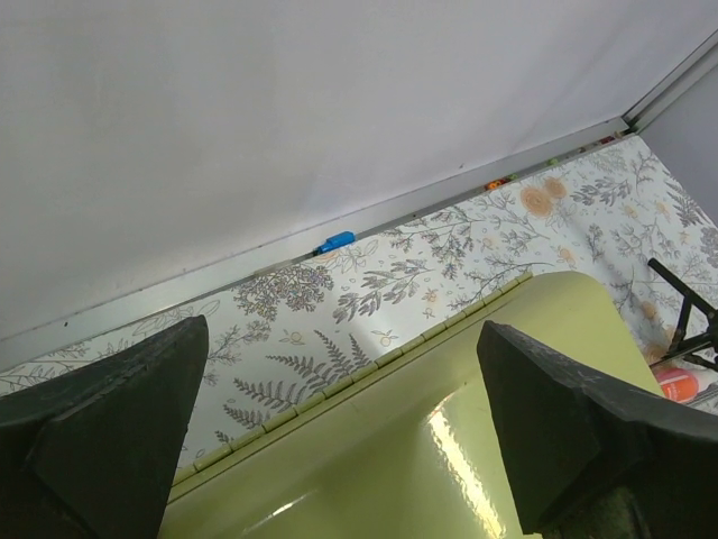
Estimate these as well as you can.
closer: the spot at (506, 48) or the spot at (327, 506) ... spot at (327, 506)
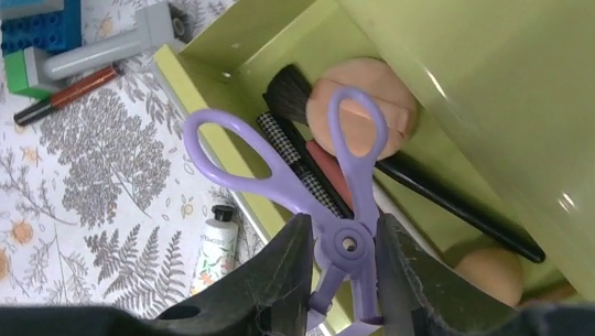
closer: the spot at (306, 269) or the spot at (84, 231) ... spot at (306, 269)
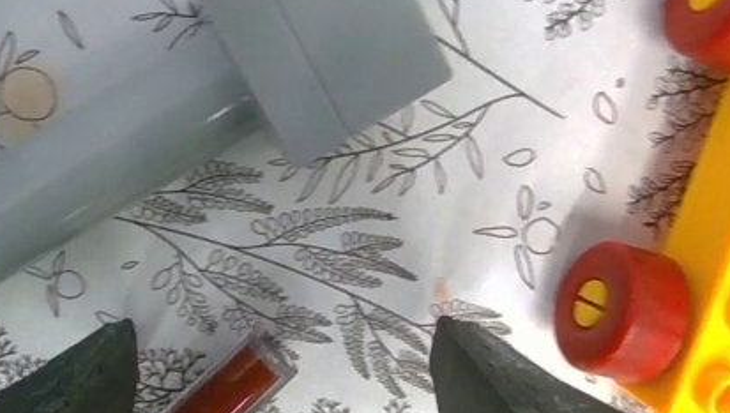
closer: the spot at (410, 59) or the spot at (612, 195) ... spot at (410, 59)
